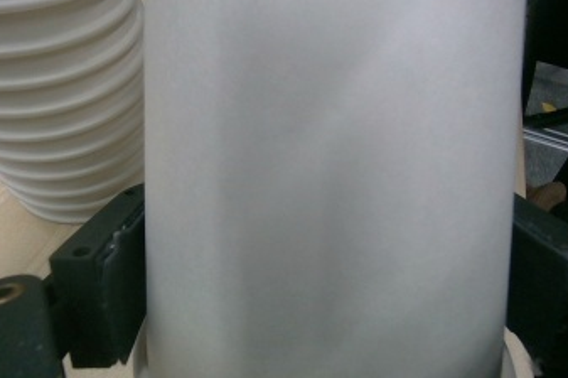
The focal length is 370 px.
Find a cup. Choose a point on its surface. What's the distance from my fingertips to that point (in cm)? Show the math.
Where the fingertips would meet: at (309, 196), depth ≈ 11.2 cm
Cup: at (332, 176), depth ≈ 5.4 cm
Ahead = object depth - fingertip depth = 5.4 - 11.2 = -5.8 cm
Right of the fingertips ≈ -0.2 cm
Down from the fingertips ≈ -0.6 cm
Straight-line distance = sqrt(ahead^2 + right^2 + down^2) = sqrt((-5.8)^2 + (-0.2)^2 + (-0.6)^2) = 5.8 cm
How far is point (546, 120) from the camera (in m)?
1.015
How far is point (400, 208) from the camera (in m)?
0.055
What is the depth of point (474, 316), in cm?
6.2
